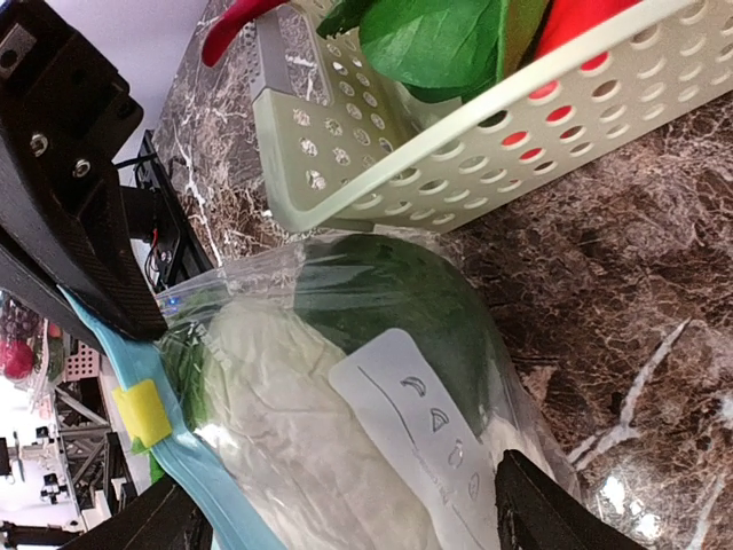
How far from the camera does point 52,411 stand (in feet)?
8.60

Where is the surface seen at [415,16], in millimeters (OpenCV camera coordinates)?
(22, -95, 121)

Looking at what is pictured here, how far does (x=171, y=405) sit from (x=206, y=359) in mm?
14

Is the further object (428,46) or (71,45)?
(428,46)

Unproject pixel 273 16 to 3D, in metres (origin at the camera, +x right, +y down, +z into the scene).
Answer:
(-0.038, -0.118, 0.150)

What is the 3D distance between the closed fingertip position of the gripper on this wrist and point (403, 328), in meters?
0.04

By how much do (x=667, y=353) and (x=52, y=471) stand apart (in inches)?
143.15

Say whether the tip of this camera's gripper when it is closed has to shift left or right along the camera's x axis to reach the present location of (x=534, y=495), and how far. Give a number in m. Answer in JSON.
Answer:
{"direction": "right", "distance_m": 0.039}

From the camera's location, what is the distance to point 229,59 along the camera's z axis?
35.1 cm

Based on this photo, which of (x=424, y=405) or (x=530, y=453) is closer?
(x=424, y=405)

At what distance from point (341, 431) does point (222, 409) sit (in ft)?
0.09

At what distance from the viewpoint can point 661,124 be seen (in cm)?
10.4

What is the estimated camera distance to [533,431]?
13.9 centimetres

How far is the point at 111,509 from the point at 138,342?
3.058 feet

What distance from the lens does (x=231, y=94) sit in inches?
13.19

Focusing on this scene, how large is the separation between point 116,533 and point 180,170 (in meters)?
0.43

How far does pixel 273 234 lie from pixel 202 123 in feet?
0.68

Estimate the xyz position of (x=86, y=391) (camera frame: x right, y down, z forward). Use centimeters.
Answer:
(-262.8, 112.7, 310.1)

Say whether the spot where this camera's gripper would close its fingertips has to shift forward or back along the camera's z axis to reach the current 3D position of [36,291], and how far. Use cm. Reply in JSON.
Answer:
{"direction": "back", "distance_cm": 2.2}

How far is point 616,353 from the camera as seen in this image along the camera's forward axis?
0.396ft

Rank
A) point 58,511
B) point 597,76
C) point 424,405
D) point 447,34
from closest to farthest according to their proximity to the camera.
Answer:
point 597,76 → point 424,405 → point 447,34 → point 58,511

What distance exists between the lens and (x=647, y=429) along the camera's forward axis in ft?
0.36

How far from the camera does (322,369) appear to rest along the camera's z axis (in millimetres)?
86

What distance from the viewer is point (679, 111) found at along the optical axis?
95mm

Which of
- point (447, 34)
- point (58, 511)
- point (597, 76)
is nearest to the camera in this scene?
point (597, 76)

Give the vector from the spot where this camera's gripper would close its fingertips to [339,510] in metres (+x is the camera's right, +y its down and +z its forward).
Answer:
(-0.004, -0.002, -0.020)

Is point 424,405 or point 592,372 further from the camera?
point 592,372
